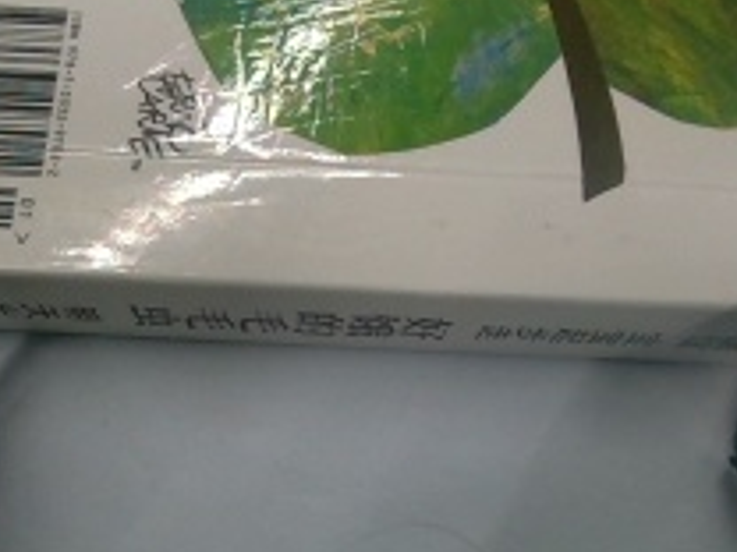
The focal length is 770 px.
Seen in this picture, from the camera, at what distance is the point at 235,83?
8.6 centimetres

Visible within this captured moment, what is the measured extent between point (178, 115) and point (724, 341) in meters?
0.069

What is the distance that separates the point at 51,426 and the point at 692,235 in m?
0.077

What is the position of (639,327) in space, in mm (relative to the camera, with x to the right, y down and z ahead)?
(31, 6, 91)

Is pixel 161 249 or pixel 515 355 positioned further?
pixel 515 355

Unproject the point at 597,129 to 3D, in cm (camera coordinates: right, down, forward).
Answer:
(2.6, -1.7, 9.0)

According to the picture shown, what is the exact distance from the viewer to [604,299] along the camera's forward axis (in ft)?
0.296

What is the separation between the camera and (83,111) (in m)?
0.082

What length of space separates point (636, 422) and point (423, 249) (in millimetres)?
38

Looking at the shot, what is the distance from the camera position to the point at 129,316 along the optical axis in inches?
3.55

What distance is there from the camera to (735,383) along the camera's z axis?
10.3 centimetres

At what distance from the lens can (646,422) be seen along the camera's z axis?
9.9 cm

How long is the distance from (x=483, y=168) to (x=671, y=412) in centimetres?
4.1

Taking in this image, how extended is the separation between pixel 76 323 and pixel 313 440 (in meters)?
0.032

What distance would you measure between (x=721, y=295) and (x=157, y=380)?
0.065 metres

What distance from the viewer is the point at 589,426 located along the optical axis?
0.098 m

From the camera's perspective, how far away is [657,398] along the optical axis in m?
0.101

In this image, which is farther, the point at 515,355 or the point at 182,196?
the point at 515,355

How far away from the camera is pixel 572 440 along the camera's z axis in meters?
0.097

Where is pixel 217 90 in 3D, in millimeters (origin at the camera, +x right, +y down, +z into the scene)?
(-17, -21, 85)
